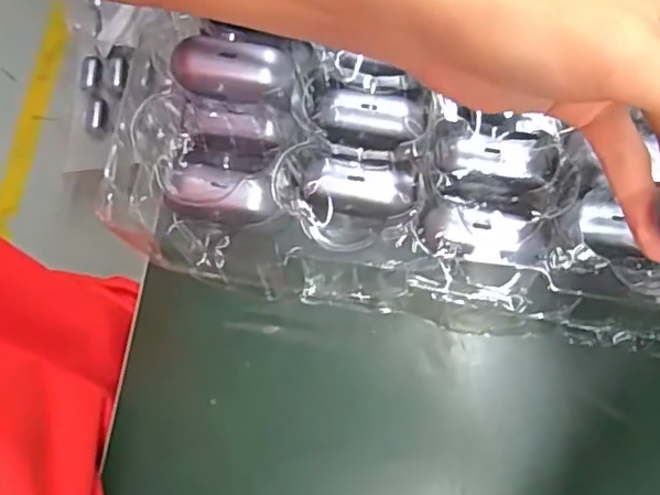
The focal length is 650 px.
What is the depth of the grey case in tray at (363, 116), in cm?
34.0
